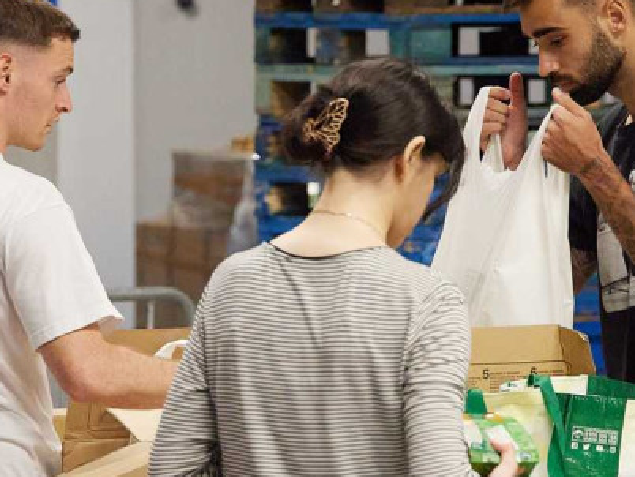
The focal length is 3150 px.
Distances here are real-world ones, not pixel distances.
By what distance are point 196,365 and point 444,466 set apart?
0.48 metres

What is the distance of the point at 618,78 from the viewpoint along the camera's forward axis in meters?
6.18

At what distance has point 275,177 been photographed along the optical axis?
10.2 meters

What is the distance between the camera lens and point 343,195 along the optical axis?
4278 mm

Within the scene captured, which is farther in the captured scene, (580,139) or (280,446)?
(580,139)

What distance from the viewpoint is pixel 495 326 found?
5812 mm

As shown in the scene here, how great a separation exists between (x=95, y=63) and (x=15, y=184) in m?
16.0

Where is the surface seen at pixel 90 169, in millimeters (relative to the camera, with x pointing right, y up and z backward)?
(-1493, 452, -20792)

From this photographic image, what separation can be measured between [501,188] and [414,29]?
3.82m

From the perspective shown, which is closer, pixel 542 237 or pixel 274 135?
pixel 542 237

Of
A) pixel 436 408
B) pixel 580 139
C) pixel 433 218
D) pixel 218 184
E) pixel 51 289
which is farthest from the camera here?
pixel 218 184

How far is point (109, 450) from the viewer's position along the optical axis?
210 inches

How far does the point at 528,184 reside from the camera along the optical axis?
5.95 metres

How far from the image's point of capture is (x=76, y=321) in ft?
15.4

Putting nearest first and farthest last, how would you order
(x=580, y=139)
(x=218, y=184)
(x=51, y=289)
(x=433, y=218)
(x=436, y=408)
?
1. (x=436, y=408)
2. (x=51, y=289)
3. (x=580, y=139)
4. (x=433, y=218)
5. (x=218, y=184)

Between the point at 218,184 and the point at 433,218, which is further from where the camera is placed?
the point at 218,184

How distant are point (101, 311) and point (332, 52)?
217 inches

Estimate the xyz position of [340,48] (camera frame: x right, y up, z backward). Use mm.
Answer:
(74, 616, -10232)

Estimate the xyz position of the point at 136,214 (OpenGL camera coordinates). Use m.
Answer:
(-1.21, 0.16, -21.03)

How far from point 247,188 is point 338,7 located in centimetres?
768

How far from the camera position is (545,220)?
593 centimetres

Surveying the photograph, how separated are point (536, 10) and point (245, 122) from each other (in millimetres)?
15278

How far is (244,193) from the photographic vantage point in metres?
17.9
